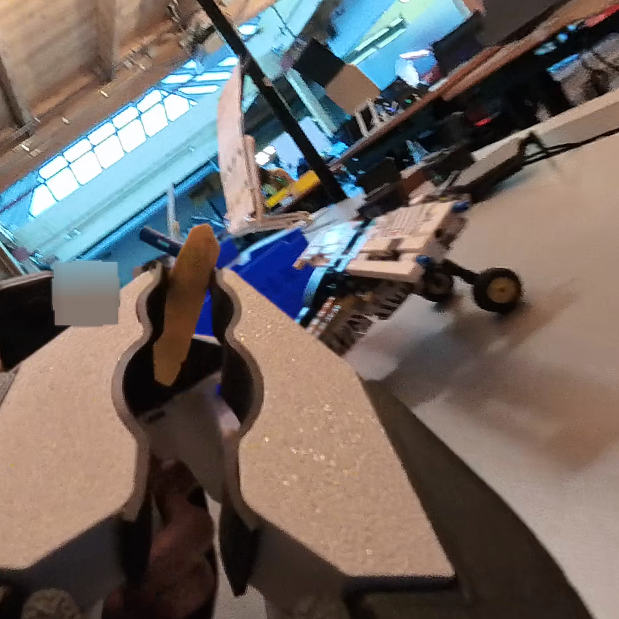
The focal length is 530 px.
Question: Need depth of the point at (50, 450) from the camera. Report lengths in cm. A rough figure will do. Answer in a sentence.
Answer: From the viewpoint of this photo, the point at (50, 450) is 7 cm away.

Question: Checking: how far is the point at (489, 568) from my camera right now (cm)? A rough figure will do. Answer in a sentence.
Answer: Measured from the camera, the point at (489, 568) is 7 cm away.

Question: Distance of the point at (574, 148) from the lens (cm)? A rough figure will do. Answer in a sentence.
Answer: The point at (574, 148) appears at a camera distance of 66 cm.

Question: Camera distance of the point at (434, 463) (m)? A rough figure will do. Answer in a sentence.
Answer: From where the picture was taken, the point at (434, 463) is about 0.08 m away.

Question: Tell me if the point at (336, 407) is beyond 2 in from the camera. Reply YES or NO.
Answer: YES

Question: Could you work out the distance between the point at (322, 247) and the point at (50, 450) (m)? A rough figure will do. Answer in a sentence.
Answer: The estimated distance from the point at (50, 450) to the point at (322, 247) is 0.44 m.

